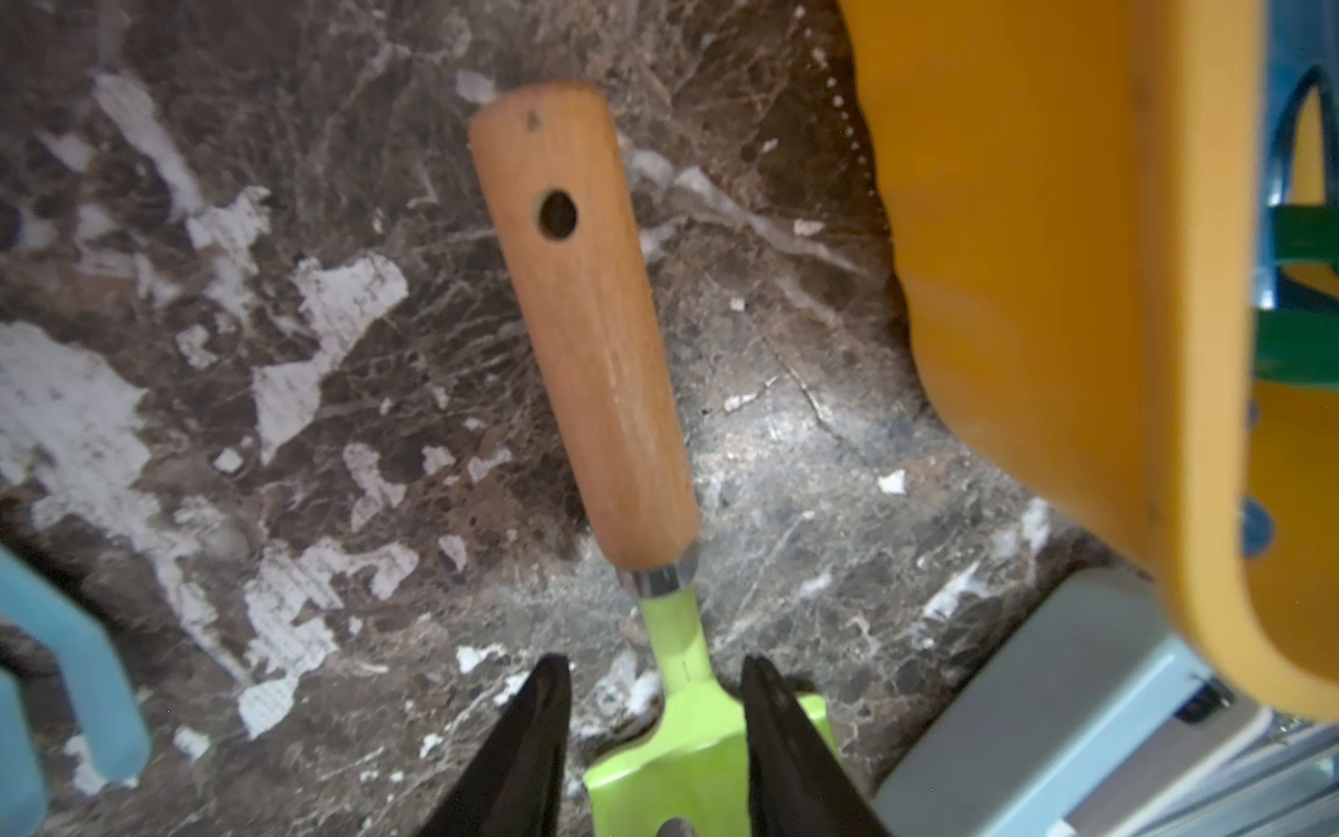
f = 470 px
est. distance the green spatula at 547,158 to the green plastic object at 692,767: 148 millimeters
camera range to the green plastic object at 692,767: 135 millimeters
